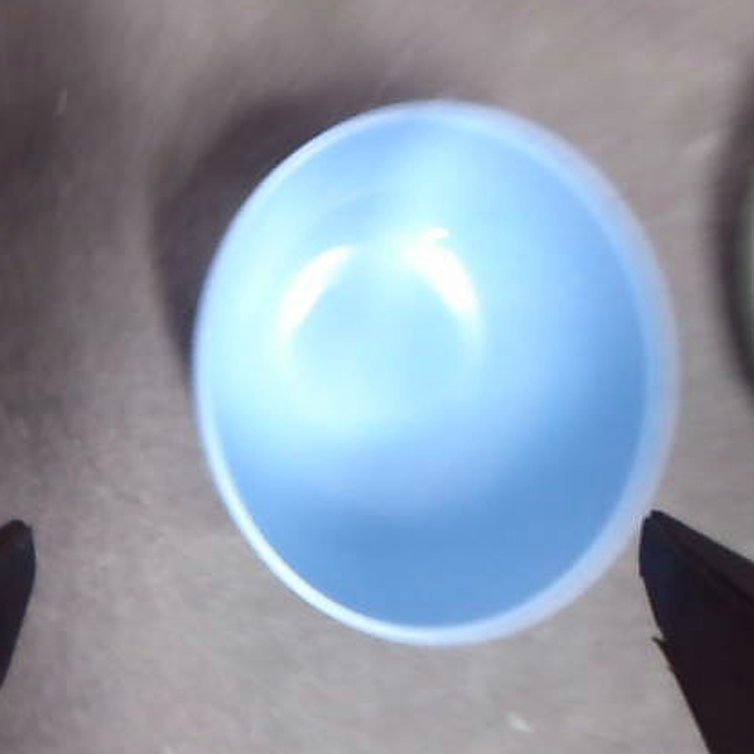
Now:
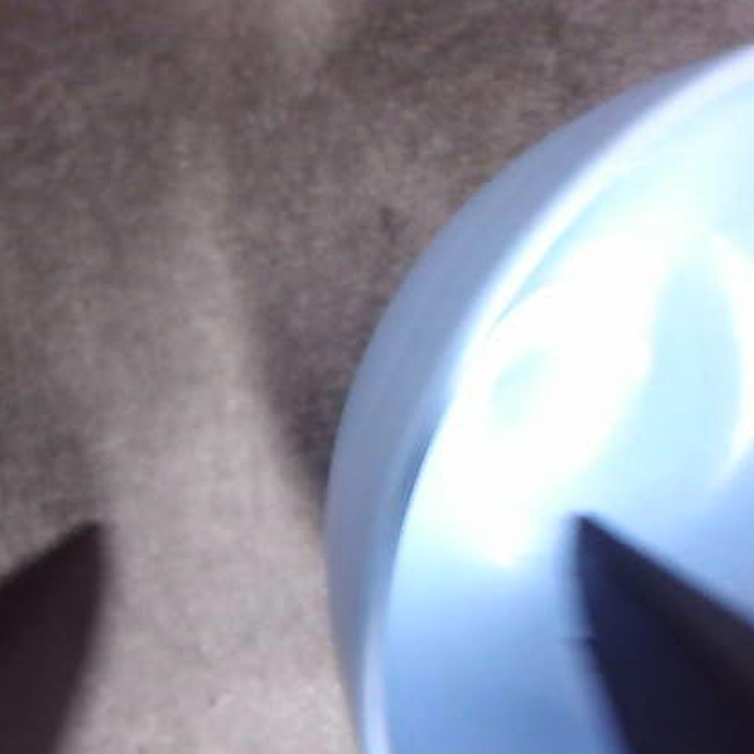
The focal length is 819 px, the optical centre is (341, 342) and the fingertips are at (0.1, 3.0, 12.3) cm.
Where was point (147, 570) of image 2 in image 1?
[107, 445]
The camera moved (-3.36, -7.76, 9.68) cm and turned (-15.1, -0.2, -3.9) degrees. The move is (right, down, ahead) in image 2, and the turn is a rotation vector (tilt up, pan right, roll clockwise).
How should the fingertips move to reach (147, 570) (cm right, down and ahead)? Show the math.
Same point in image 1: (107, 445)
Lens distortion: small
Without the rotation = (107, 445) rotated by (15.1, 0.2, 3.9) degrees = (110, 212)
Disparity in y = 212 - 570 = -358 px
Pixels from centre = 212 - 342 = -130 px
Depth = (focal length * move down - pixels from centre * move ahead) / disparity = (819 * (-7.76) - (-130) * 9.68) / (-358) = (-6355.44 - (-1258.4)) / (-358) = -5097.04 / (-358) = 14.2 cm
Right of the camera = (x - centre x) * depth / focal length = (147 - 341) * 14.2 / 819 = -3.4 cm
Down from the camera = (y - centre y) * depth / focal length = (570 - 342) * 14.2 / 819 = 4.0 cm
From the fingertips = (right, down, depth) - fingertips = (-3.4, 4.0, 14.2) - (0.1, 3.0, 12.3) = (-3.5, 1.0, 1.9) cm
Between the fingers? maybe
